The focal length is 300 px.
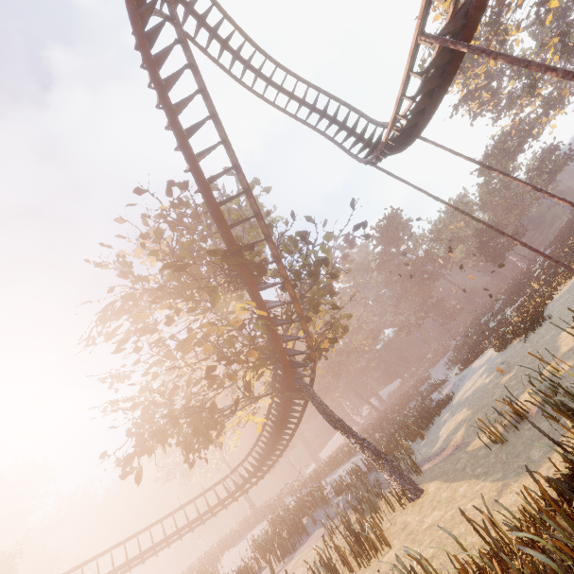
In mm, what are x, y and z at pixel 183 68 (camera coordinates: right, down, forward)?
(-3496, -7379, 10016)

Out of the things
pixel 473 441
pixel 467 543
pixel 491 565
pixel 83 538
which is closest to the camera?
pixel 491 565

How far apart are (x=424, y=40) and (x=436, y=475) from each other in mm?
15931

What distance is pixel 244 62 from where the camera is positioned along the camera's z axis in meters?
18.8

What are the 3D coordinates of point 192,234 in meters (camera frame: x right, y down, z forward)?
(-5.47, -3.05, 17.24)

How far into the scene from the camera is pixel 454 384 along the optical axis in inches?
1096

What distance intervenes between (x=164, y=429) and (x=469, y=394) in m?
18.9

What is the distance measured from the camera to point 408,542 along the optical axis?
9992 mm

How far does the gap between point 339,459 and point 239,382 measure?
19.3m

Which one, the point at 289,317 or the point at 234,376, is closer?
the point at 234,376

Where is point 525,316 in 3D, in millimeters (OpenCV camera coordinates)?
(17565, 2153, 22793)

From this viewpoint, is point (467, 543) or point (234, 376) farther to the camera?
point (234, 376)

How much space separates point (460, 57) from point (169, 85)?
9.20 meters

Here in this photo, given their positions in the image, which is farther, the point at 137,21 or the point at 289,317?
the point at 289,317

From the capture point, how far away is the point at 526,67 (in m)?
6.49

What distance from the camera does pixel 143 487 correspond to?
249ft

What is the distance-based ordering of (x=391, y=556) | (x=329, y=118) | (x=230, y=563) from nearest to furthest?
(x=391, y=556), (x=329, y=118), (x=230, y=563)

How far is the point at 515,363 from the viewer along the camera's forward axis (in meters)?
17.0

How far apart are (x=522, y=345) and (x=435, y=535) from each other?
13.9m

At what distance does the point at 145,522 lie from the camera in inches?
2633

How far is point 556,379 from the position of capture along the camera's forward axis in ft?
38.4

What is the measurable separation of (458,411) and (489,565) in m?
15.0

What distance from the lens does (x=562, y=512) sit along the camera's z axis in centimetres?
505
